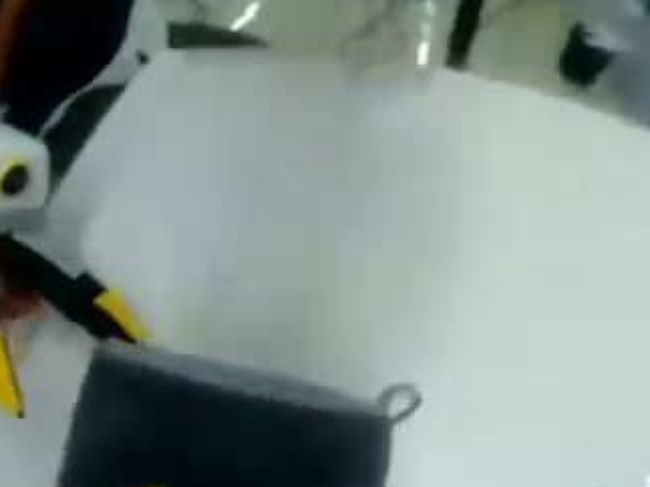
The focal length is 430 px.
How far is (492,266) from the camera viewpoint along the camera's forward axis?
335mm

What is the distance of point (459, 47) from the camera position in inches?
22.04

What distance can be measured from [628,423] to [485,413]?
129 millimetres

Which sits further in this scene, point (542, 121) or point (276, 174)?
point (542, 121)

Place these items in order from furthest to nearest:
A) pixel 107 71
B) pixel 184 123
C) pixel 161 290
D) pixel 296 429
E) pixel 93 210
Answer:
pixel 107 71
pixel 184 123
pixel 93 210
pixel 161 290
pixel 296 429

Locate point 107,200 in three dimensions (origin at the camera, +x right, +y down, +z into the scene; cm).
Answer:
(-21.4, -4.8, 38.2)

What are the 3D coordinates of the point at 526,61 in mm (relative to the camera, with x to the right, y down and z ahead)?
(1056, -1032, 1995)

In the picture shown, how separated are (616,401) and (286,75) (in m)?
0.48

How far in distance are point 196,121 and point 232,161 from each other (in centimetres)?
8.5

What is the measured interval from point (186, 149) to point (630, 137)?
0.55 meters

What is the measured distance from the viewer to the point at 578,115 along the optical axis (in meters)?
0.47

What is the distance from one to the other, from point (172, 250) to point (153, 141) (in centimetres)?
15.1

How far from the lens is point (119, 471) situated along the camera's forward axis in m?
0.19

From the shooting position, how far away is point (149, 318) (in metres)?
0.31

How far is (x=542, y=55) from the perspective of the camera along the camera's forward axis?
2052 millimetres

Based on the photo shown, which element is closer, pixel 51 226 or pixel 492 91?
pixel 51 226

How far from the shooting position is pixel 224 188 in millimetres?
384

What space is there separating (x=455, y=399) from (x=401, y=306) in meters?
0.08

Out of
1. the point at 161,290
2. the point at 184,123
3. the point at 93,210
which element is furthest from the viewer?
the point at 184,123

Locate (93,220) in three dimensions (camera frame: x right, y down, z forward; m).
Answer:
(-0.222, -0.029, 0.369)

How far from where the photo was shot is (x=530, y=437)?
0.25m

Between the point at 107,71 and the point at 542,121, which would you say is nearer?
the point at 542,121

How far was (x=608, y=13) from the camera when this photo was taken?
163.6 centimetres
